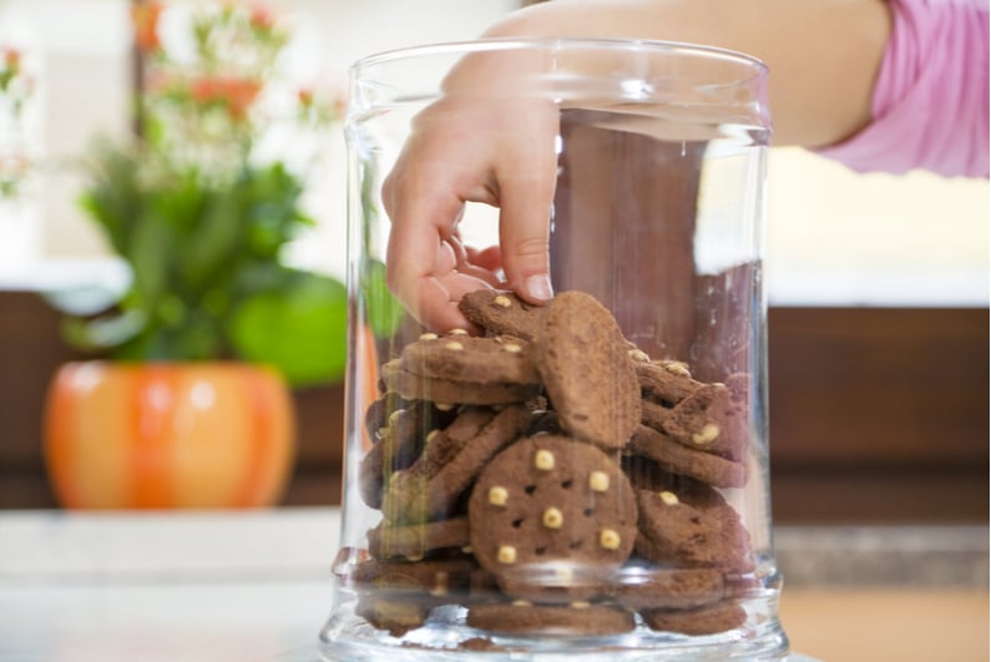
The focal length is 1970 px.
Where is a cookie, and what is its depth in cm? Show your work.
Pixel: (552, 519)
Edge pixels: (475, 486), (630, 552)
Size in pixels = √((630 - 475)² + (552 - 486)²) = 168 px
True size ≈ 5.2 cm
Depth = focal length × true size / size in pixels = 1970 × 5.2 / 168 = 61.0 cm
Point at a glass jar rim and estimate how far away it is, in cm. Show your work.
Pixel: (559, 45)
Edge pixels: (349, 67), (761, 60)
Size in pixels = √((761 - 349)² + (67 - 60)²) = 412 px
True size ≈ 13.6 cm
Depth = focal length × true size / size in pixels = 1970 × 13.6 / 412 = 65.0 cm
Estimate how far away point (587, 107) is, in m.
0.656
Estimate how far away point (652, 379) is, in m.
0.639
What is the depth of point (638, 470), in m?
0.622
